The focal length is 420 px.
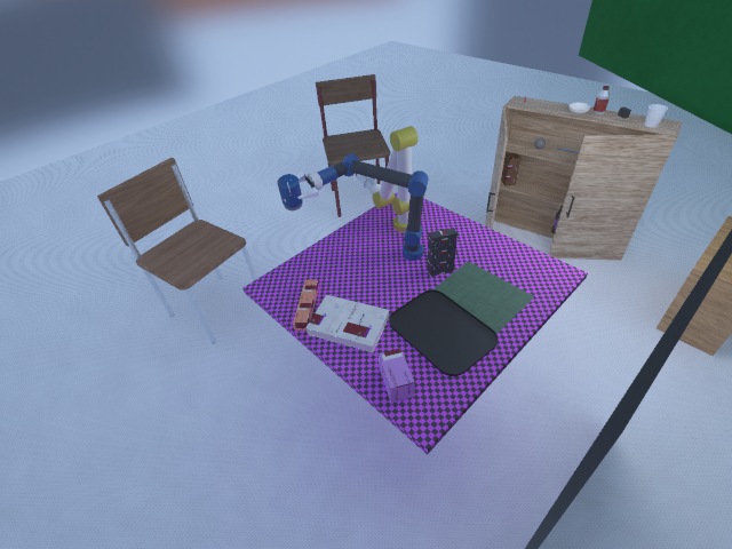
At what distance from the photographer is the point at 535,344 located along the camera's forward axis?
220.5cm

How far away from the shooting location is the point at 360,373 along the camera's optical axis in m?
1.263

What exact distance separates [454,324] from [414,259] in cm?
33.9

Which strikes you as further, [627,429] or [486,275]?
[627,429]

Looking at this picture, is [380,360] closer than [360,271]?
Yes

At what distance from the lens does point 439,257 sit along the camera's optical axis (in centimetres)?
149.3

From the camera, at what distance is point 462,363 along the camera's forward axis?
126.0 centimetres

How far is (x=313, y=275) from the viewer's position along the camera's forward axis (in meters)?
1.597

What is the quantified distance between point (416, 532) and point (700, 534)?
103.2 cm

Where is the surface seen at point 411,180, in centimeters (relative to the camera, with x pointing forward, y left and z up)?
(140.6, -15.1, 31.5)

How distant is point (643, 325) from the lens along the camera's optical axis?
2249 millimetres

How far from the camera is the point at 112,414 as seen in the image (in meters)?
2.073

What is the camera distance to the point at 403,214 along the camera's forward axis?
1.705 m

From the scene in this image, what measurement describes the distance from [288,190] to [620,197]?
1.877 meters

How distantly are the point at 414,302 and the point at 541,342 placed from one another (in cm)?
110.1

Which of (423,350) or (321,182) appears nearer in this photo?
(423,350)

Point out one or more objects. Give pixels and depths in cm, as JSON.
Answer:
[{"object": "book", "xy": [349, 323], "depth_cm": 136.6}, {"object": "box", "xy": [396, 375], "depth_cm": 116.1}, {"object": "jar", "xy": [289, 191], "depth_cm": 151.2}, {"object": "tray", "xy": [443, 332], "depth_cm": 135.0}]

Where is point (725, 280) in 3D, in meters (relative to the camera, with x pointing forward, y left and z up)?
(1.860, -1.587, -0.028)
